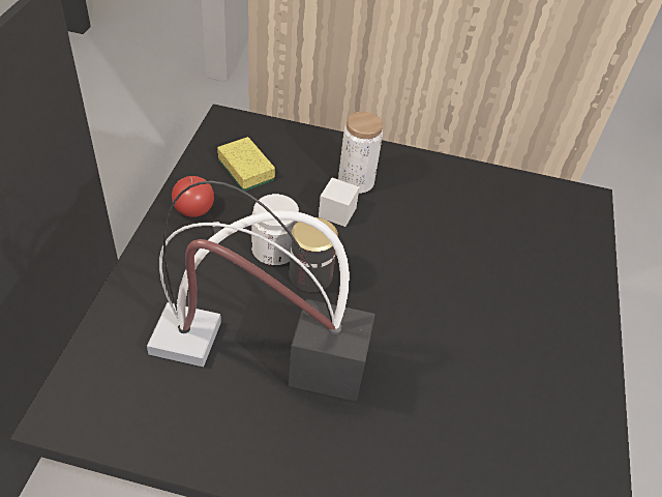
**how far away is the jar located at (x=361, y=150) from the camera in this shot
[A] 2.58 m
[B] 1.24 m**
[B] 1.24 m

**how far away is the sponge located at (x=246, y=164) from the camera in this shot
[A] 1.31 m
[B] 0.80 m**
[A] 1.31 m

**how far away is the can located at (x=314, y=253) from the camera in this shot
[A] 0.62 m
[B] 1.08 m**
[B] 1.08 m

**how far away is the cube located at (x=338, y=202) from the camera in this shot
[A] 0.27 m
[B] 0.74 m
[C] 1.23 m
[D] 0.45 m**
[C] 1.23 m

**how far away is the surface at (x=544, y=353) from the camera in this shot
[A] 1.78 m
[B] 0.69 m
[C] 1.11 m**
[C] 1.11 m

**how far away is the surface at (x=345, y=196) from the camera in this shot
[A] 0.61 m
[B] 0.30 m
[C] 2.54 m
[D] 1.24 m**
[D] 1.24 m

